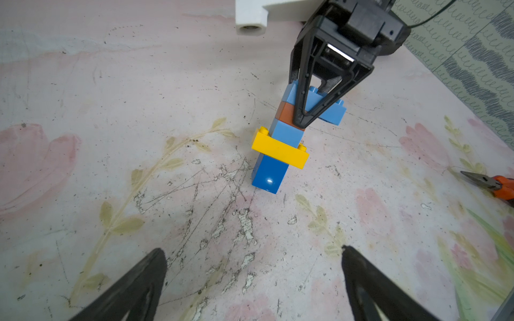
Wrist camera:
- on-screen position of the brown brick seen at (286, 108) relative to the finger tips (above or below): above
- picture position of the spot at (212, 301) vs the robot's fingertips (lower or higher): lower
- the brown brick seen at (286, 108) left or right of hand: right
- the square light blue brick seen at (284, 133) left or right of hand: right
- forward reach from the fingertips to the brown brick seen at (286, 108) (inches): 5.3
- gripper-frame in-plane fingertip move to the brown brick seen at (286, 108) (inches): right: 1.4, up: 1.7
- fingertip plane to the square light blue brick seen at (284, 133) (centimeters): 12.7
